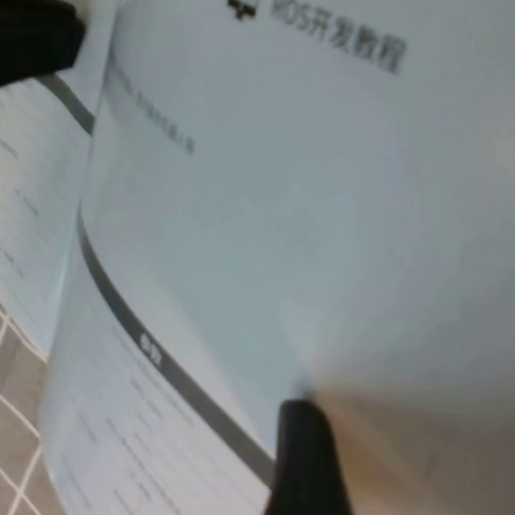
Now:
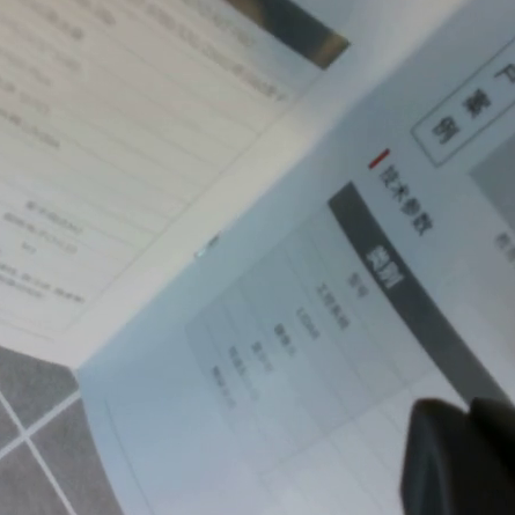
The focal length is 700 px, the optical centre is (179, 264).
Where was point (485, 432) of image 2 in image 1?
on the gripper
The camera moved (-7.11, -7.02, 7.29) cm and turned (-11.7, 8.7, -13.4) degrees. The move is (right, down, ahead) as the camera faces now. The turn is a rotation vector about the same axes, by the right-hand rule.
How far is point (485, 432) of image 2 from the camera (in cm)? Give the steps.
In image 1: it moves with the camera, so can't triangulate
Estimated depth ≈ 10.3 cm
